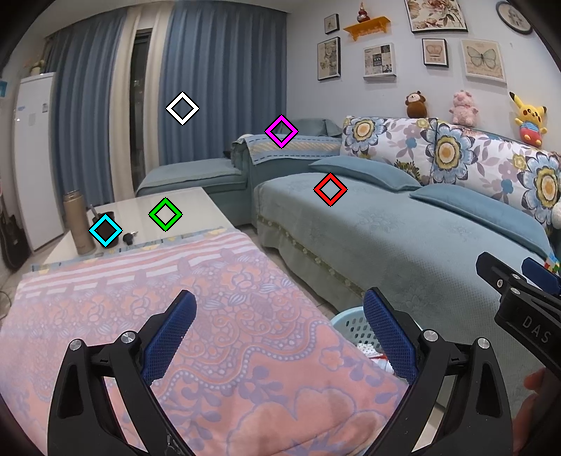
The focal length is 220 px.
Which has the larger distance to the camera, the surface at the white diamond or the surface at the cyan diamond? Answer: The surface at the white diamond
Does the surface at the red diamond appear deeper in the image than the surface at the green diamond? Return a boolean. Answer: True
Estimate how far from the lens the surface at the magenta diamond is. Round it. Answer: 228 centimetres
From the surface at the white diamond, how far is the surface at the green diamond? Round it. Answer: 176 centimetres
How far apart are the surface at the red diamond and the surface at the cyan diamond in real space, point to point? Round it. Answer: 85 centimetres
